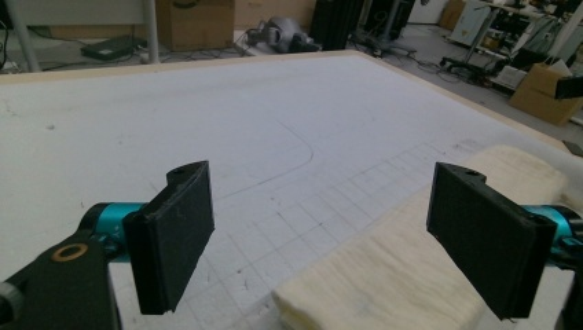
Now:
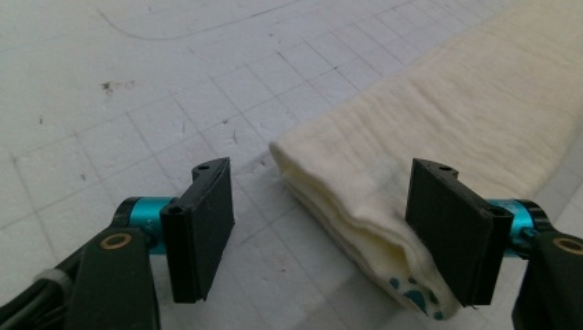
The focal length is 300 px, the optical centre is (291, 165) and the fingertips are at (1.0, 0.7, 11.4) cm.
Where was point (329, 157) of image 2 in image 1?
[312, 294]
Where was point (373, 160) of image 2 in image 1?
[347, 295]
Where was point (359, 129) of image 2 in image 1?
[334, 274]
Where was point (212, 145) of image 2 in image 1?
[229, 291]
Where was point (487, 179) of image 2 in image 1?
[435, 310]
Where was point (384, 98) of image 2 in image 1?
[351, 251]
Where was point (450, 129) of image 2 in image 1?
[404, 271]
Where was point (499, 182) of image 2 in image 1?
[444, 312]
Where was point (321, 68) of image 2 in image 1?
[309, 224]
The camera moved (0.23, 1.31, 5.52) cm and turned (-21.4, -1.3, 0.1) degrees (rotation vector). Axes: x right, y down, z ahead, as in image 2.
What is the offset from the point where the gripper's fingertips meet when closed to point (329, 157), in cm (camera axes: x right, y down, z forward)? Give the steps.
Match in image 1: (312, 294)
Lens distortion: small, but the parallax is too slight for a reliable depth
Depth ~ 10.4 cm
Right of the camera = (x - centre x) * depth / focal length = (329 - 291) * 10.4 / 300 = 1.3 cm
Down from the camera = (y - centre y) * depth / focal length = (157 - 165) * 10.4 / 300 = -0.3 cm
From the fingertips = (right, down, depth) - fingertips = (1.3, -0.3, 10.4) - (1.0, 0.7, 11.4) = (0.3, -1.0, -1.0) cm
Is that point where the fingertips would close? maybe
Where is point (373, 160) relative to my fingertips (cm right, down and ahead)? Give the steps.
Match in image 1: (347, 295)
Lens distortion: small
Corrected for the turn = (347, 295) rotated by (21.4, 1.3, -0.1) degrees = (349, 176)
Parallax in x = 349 - 373 = -24 px
Pixels from centre = 349 - 291 = 58 px
Depth = (focal length * move right - pixels from centre * move ahead) / parallax = (300 * 0.23 - 58 * 5.52) / (-24) = (69 - 320.16) / (-24) = -251.16 / (-24) = 10.5 cm
Right of the camera = (x - centre x) * depth / focal length = (373 - 291) * 10.5 / 300 = 2.9 cm
Down from the camera = (y - centre y) * depth / focal length = (160 - 165) * 10.5 / 300 = -0.2 cm
From the fingertips = (right, down, depth) - fingertips = (2.9, -0.2, 10.5) - (1.0, 0.7, 11.4) = (1.9, -0.9, -0.9) cm
Is that point where the fingertips would close? maybe
